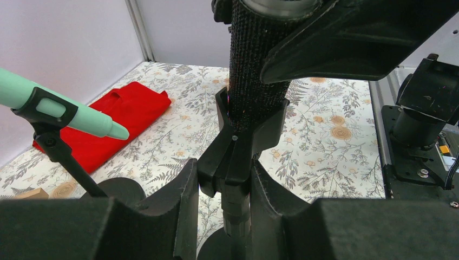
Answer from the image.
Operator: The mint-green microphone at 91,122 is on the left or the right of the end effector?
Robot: left
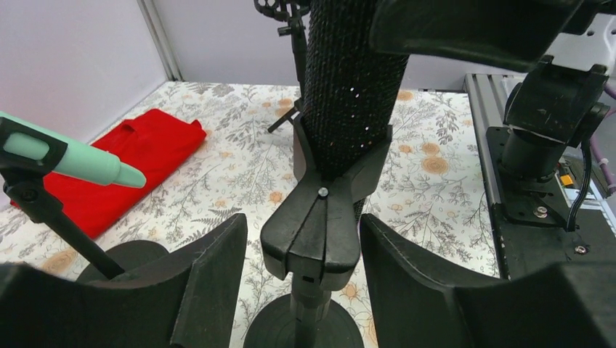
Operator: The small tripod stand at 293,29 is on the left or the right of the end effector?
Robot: left
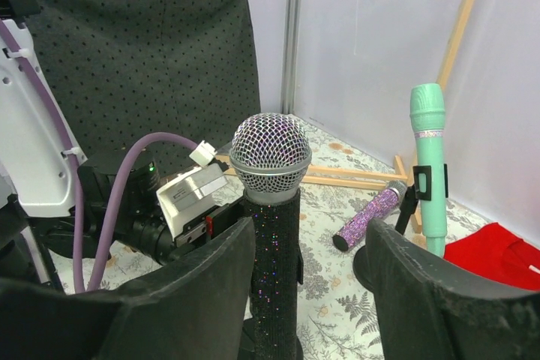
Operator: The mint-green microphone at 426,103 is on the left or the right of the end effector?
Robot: right
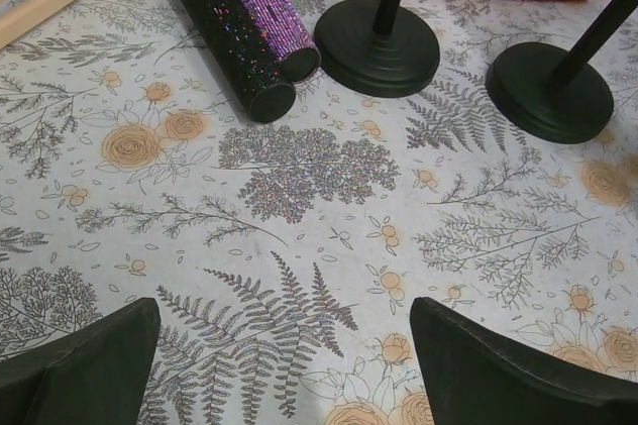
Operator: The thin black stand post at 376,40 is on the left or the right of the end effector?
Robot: right
